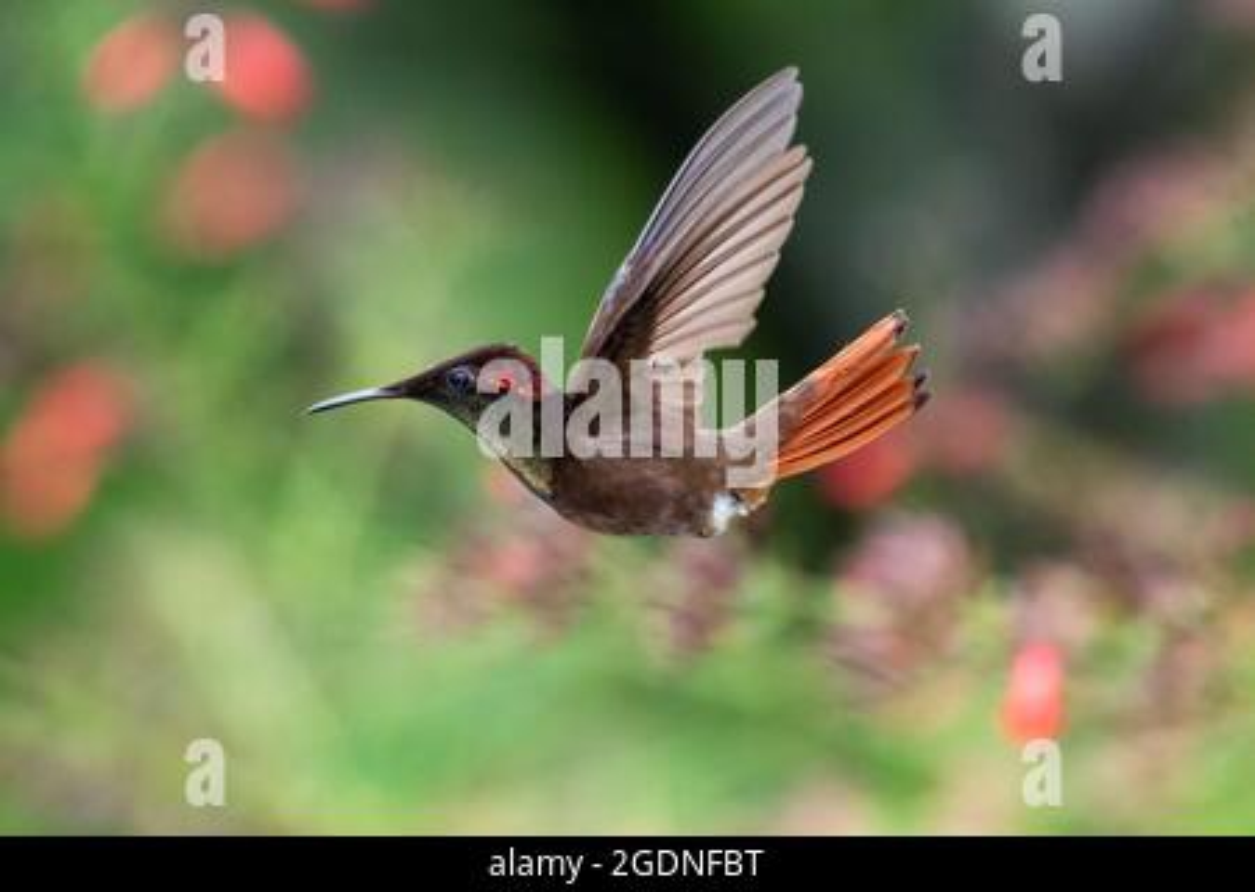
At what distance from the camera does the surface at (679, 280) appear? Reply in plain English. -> The photo places the surface at (679, 280) at a depth of 15.0 in.
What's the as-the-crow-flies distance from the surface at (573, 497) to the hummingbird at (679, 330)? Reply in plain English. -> A straight line from the surface at (573, 497) to the hummingbird at (679, 330) would be 1.4 in long.
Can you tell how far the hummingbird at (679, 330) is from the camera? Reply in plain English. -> The camera sees the hummingbird at (679, 330) at a depth of 15.0 in.
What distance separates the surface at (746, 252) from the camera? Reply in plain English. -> Measured from the camera, the surface at (746, 252) is 14.7 in away.
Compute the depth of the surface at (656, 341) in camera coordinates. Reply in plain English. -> The photo places the surface at (656, 341) at a depth of 14.8 in.
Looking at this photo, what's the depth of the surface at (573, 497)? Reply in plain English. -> Measured from the camera, the surface at (573, 497) is 14.0 in away.
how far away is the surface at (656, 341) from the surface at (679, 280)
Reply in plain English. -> The surface at (679, 280) and the surface at (656, 341) sit about 0.4 in from each other.
